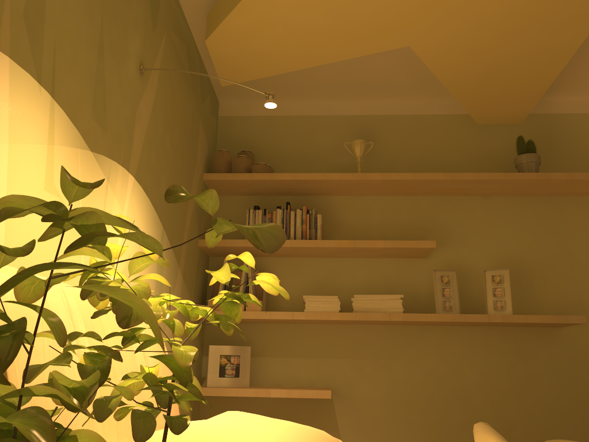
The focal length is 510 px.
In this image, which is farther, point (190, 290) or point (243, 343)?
point (243, 343)

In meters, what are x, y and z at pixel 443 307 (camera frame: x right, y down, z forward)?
(0.83, 0.48, 2.85)

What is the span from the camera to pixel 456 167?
3.25 meters

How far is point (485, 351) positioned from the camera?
116 inches

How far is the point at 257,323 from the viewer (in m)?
3.05

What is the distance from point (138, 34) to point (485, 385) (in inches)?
99.5

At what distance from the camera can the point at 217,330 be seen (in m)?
3.05

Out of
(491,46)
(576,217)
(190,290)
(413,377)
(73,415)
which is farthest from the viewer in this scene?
(576,217)

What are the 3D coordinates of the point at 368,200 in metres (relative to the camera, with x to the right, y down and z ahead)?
(0.47, -0.13, 3.22)

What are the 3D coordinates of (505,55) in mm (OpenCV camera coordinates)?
(1015, -796, 2457)

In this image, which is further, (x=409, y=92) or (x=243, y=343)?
(x=409, y=92)

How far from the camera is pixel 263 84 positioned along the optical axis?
3.23 metres

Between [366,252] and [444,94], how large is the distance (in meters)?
1.20

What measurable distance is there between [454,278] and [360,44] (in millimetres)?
1402

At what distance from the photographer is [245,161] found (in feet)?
10.0

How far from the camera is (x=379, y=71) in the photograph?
306cm

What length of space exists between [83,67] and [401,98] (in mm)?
2310

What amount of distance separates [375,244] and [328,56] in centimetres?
103

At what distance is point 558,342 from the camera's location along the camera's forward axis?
293cm

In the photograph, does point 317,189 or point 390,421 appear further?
point 317,189

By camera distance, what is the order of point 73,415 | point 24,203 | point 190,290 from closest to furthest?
point 24,203, point 73,415, point 190,290

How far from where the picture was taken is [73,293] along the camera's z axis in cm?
130

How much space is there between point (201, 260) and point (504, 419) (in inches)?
75.7
